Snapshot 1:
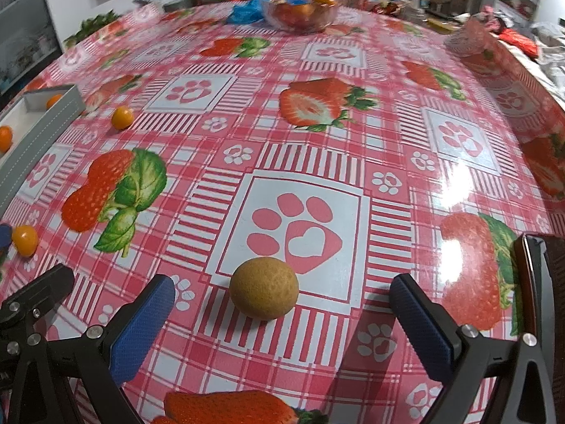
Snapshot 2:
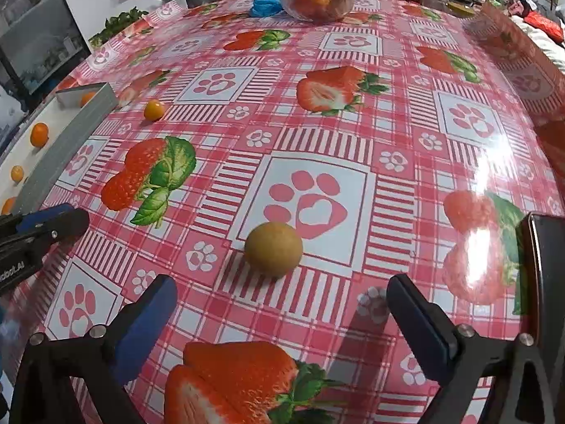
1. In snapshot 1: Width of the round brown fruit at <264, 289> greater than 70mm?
no
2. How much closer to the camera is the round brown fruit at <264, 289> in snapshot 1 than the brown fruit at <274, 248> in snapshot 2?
21mm
